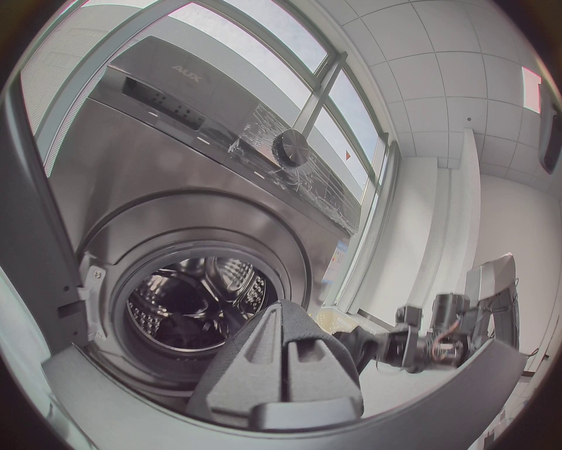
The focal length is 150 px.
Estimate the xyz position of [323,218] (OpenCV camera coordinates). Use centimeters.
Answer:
(8.7, -1.1, 30.8)

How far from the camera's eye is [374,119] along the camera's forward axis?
68.73 inches

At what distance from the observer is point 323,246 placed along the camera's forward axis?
33.3 cm

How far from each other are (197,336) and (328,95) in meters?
1.877

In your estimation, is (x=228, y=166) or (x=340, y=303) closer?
(x=228, y=166)

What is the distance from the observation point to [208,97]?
13.9 cm

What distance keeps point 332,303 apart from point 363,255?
2.608ft

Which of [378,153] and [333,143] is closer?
[333,143]

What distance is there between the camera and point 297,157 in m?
0.227

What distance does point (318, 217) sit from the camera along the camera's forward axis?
0.299 m

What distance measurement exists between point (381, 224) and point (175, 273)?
2368 millimetres

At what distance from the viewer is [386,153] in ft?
6.804

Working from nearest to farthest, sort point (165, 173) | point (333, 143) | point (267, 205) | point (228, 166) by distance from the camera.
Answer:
point (165, 173), point (228, 166), point (267, 205), point (333, 143)

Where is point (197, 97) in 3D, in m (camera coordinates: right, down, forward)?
(-0.097, -0.147, 0.130)

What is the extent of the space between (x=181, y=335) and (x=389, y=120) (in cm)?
294.7

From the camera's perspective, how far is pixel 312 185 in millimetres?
265

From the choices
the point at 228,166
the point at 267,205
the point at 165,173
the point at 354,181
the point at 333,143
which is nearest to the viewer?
the point at 165,173

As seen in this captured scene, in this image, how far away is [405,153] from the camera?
2096 mm

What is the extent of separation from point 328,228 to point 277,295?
178 mm

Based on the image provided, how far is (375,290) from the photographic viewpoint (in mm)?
1868

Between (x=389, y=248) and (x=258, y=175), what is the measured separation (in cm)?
240.8

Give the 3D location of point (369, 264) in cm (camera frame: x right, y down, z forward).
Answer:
(126.0, 56.9, 194.4)

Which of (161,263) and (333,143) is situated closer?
(161,263)
